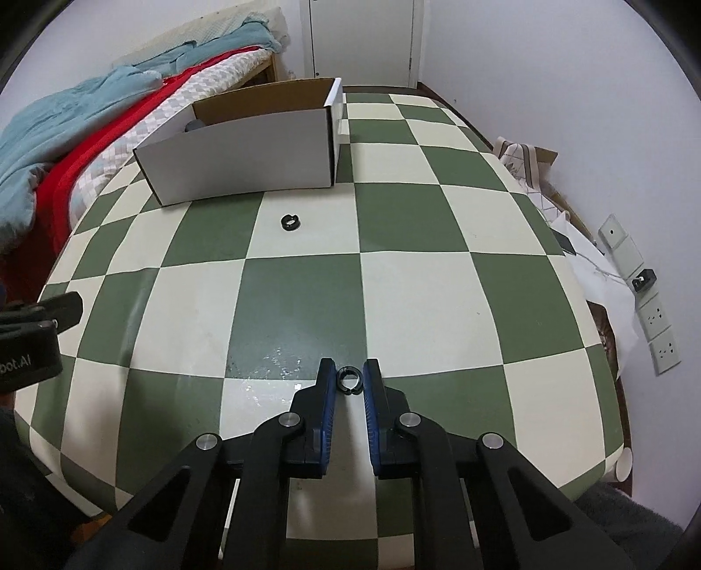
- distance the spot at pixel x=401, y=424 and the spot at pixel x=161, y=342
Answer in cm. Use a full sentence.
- The estimated distance from the spot at pixel x=161, y=342 to the spot at pixel x=401, y=424 is 14.3cm.
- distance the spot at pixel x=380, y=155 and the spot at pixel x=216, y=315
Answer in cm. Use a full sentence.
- The estimated distance from the spot at pixel x=216, y=315 to the spot at pixel x=380, y=155 is 20.4cm.
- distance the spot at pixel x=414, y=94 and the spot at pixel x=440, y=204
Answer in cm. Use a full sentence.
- The estimated distance from the spot at pixel x=440, y=204 to the spot at pixel x=414, y=94 is 207.7cm.
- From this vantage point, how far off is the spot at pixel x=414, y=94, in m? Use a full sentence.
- The distance from the camera to the spot at pixel x=414, y=94 is 1.590m.
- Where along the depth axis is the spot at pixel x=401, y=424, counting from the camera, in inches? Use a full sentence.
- The range from the camera to the spot at pixel x=401, y=424 is 2.8in.
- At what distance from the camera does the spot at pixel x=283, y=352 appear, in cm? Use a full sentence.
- The distance from the camera to the spot at pixel x=283, y=352 is 13.3cm.
